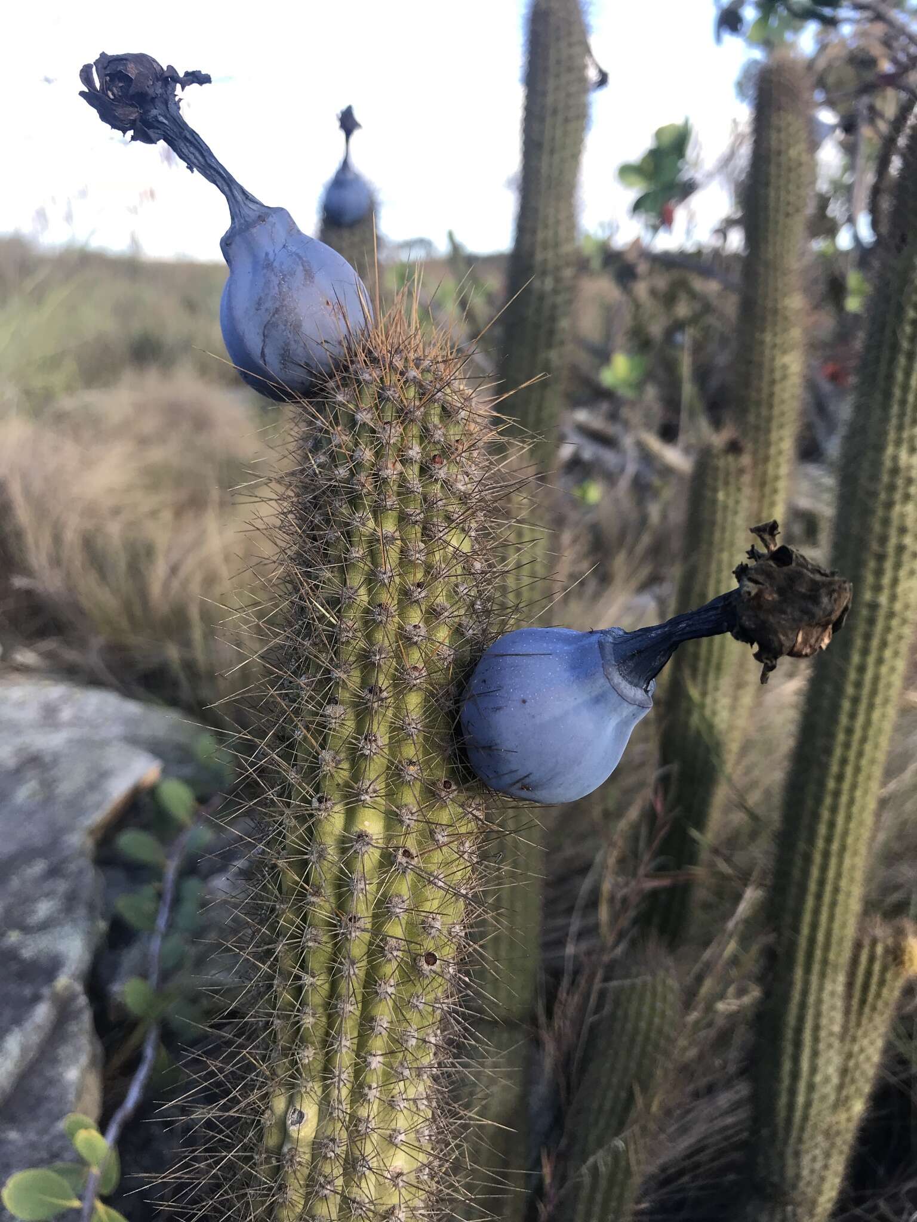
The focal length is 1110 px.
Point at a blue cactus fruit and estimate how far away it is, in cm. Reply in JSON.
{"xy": [257, 246], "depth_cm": 20.4}
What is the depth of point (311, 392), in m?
0.22
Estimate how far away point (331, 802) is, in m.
0.20
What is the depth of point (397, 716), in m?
0.20
